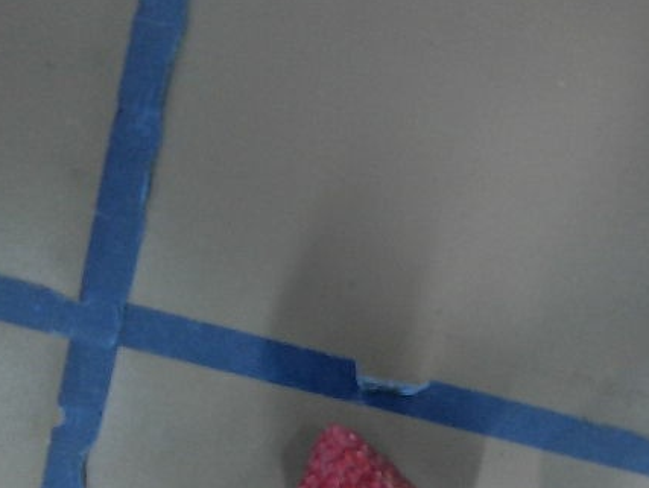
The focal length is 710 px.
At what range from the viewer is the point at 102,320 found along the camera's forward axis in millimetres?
146

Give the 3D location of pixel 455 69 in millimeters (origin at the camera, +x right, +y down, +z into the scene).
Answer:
(25, -33, 134)

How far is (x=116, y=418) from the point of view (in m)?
0.15

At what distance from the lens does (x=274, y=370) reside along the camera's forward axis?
0.15m

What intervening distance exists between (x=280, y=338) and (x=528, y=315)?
0.171 feet

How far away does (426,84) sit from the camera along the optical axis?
135 millimetres

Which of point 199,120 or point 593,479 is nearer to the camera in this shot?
point 199,120

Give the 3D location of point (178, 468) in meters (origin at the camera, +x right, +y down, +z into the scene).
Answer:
(-0.032, 0.050, 0.155)

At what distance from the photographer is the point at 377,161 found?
138 mm

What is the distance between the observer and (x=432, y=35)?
0.435 feet

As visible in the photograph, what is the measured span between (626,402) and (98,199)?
0.391ft

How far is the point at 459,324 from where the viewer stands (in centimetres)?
14.7

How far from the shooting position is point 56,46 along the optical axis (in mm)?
133

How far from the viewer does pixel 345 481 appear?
13.7 cm

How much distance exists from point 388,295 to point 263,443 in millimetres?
43

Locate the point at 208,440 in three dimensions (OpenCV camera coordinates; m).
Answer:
(-0.025, 0.043, 0.153)

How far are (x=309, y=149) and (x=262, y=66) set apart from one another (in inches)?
0.69

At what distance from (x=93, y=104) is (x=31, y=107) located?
0.038 feet

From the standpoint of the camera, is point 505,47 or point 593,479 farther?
point 593,479

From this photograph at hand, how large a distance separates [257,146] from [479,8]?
48mm
